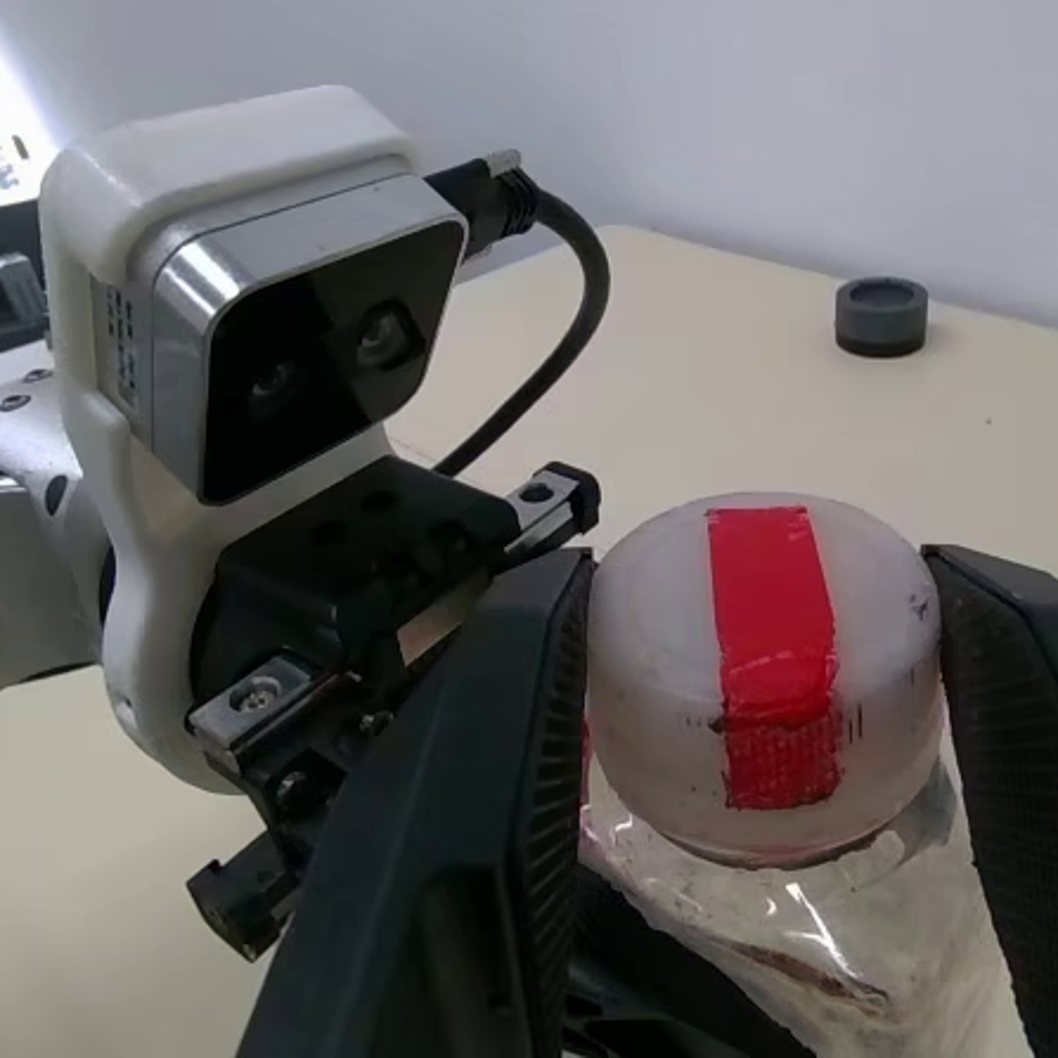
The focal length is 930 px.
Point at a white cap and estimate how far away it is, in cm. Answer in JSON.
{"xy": [765, 697], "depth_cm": 8.1}
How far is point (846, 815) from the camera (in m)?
0.090
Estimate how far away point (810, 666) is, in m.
0.083
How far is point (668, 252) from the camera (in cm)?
79.1
